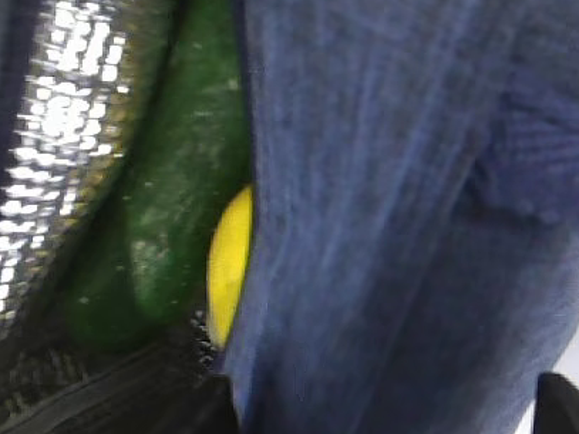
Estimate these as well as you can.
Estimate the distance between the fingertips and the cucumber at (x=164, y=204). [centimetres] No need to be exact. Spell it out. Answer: Nine centimetres
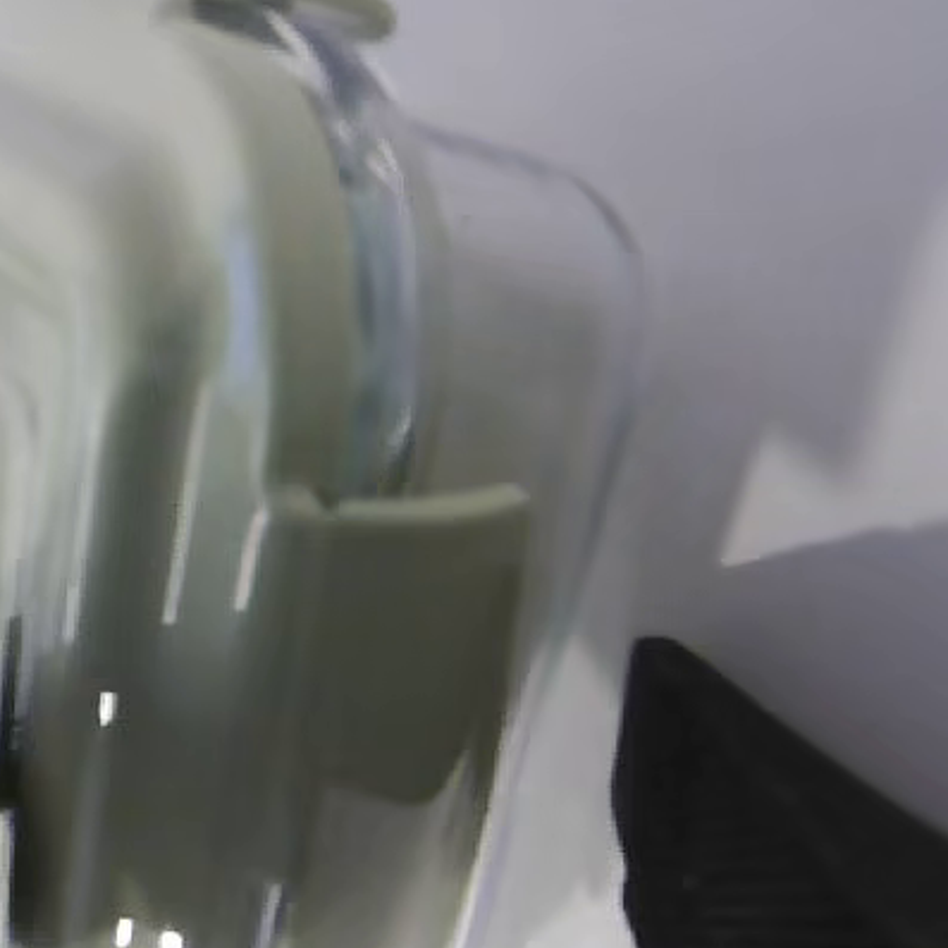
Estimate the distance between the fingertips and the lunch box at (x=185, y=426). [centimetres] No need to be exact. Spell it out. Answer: Five centimetres
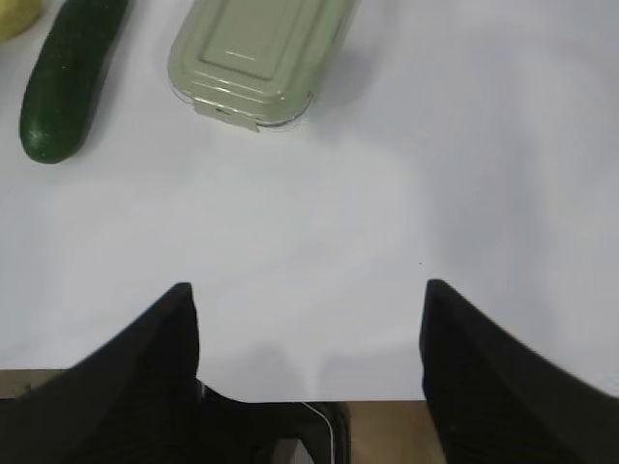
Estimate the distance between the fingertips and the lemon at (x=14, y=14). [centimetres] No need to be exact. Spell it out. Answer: Forty centimetres
